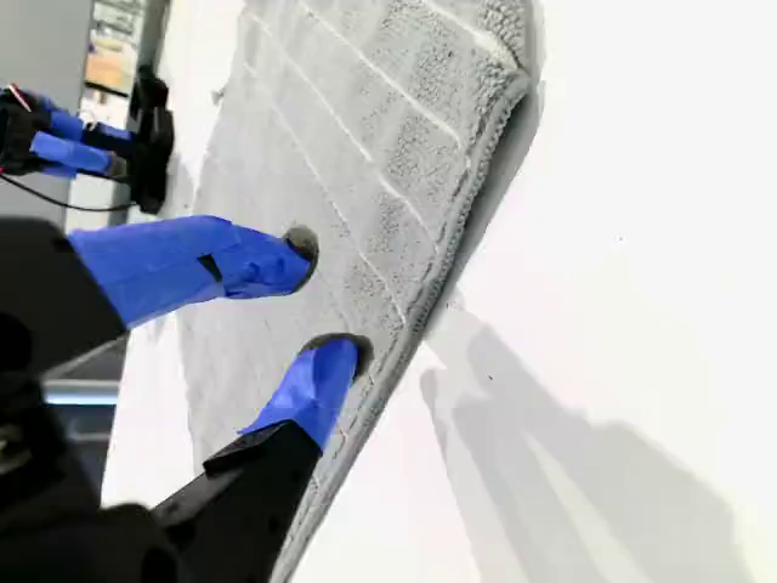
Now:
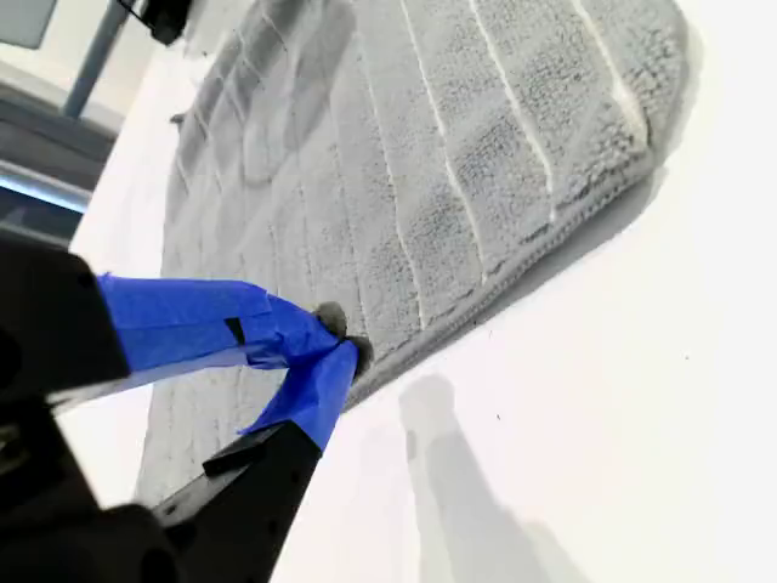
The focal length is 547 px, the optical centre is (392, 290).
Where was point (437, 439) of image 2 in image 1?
[449, 415]
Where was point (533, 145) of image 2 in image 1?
[438, 123]
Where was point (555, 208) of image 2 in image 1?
[467, 155]
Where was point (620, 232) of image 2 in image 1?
[529, 149]
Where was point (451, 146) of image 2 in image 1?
[378, 162]
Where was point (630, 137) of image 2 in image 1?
[499, 64]
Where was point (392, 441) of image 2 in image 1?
[414, 442]
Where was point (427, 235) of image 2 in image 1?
[383, 241]
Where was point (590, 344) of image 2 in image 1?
[540, 253]
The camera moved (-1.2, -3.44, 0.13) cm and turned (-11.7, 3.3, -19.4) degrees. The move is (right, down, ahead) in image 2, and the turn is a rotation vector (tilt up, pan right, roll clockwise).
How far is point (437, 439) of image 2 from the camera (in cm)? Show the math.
Match in image 1: (449, 415)
Lens distortion: small
With the camera's turn undone = (449, 415) rotated by (11.7, -3.3, 19.4) degrees = (392, 309)
Parallax in y = 309 - 439 = -130 px
Pixels from centre = 309 - 290 = 19 px
Depth = (focal length * move down - pixels from centre * move ahead) / parallax = (547 * (-3.44) - 19 * 0.13) / (-130) = (-1881.68 - 2.47) / (-130) = -1884.15 / (-130) = 14.5 cm
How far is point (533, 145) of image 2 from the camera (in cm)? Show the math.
Match in image 1: (438, 123)
Lens distortion: small
With the camera's turn undone = (438, 123) rotated by (11.7, -3.3, 19.4) degrees = (486, 17)
Parallax in y = 17 - 145 = -128 px
Pixels from centre = 17 - 290 = -273 px
Depth = (focal length * move down - pixels from centre * move ahead) / parallax = (547 * (-3.44) - (-273) * 0.13) / (-128) = (-1881.68 - (-35.49)) / (-128) = -1846.19 / (-128) = 14.4 cm
